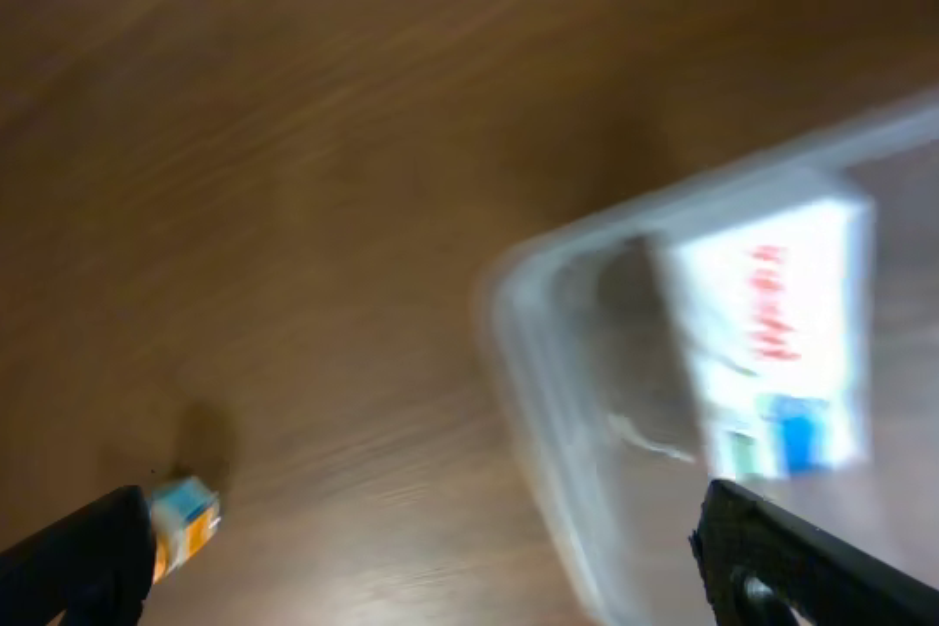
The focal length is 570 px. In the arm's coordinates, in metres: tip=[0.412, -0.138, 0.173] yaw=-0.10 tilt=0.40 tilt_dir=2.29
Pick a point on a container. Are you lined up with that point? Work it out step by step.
Container: pixel (593, 338)
Where the gripper would land: (540, 319)
Offset right in the image ≈ 0.025 m
Offset up in the image ≈ -0.008 m
Image right, in the arm's axes = (cos(yaw), sin(yaw)) = (cos(-0.10), sin(-0.10)) = (0.995, -0.100)
Image up, in the arm's axes = (-sin(yaw), cos(yaw)) = (0.100, 0.995)
Move = offset right × image right + offset up × image up = 0.025 × (0.995, -0.100) + (-0.008) × (0.100, 0.995) = (0.024, -0.010) m
New position = tip + move = (0.412, -0.138) + (0.024, -0.010) = (0.436, -0.148) m
Distance to move = √(0.024² + (-0.010)²) = 0.026 m
Lined up (within 0.02 m)? 0.026 ≥ 0.02, so no
